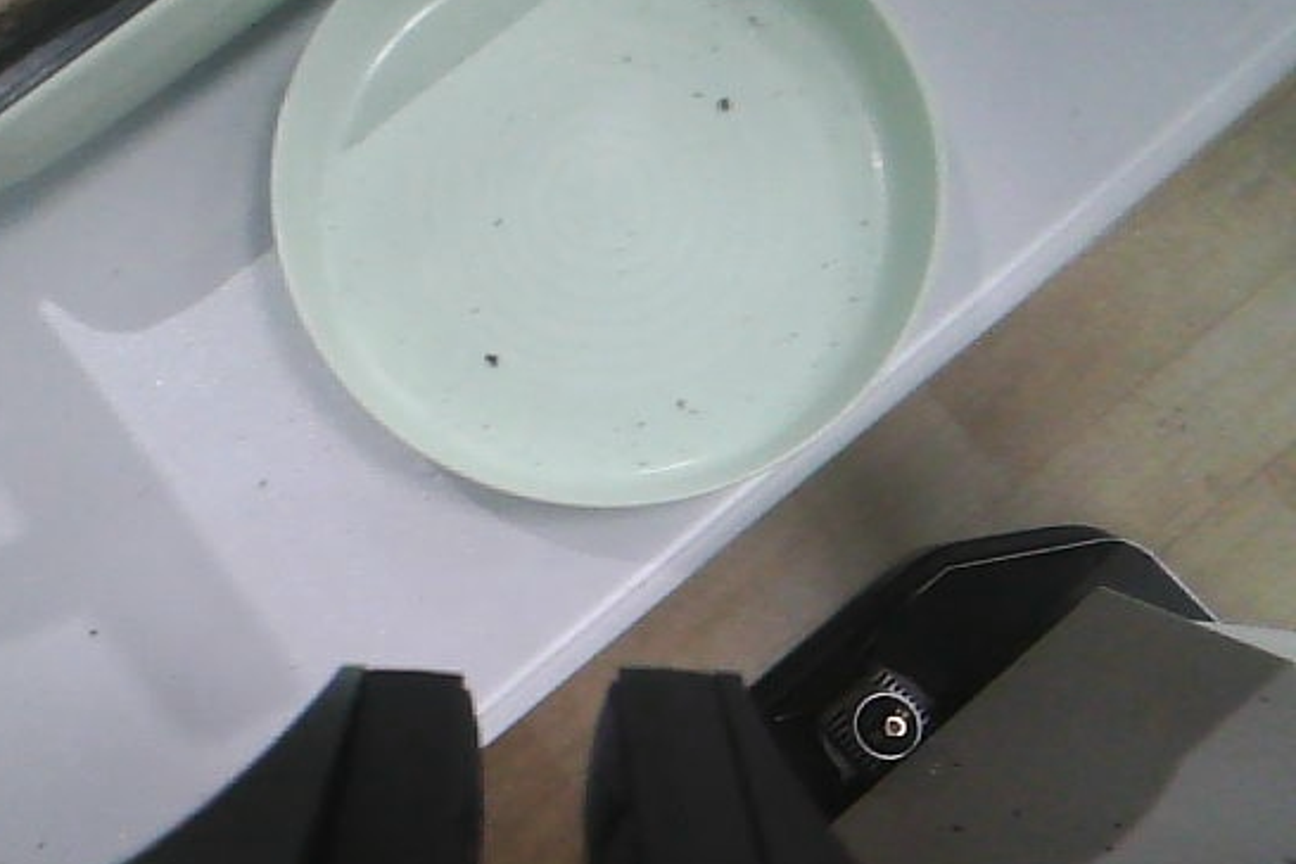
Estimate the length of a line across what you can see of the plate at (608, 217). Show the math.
Physical size ≈ 18.1 cm
Edge pixels: (278, 237), (934, 237)
Size in the image = 934 − 278 = 656 px
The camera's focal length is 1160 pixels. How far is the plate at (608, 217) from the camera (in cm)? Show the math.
Depth = focal length × physical size / size in the image = 1160 × 18.1 / 656 = 32.0 cm
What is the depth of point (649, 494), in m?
0.316
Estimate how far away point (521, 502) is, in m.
0.334
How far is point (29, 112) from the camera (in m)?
0.295
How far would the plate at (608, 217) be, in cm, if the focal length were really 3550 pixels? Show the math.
Depth = focal length × physical size / size in the image = 3550 × 18.1 / 656 = 97.9 cm
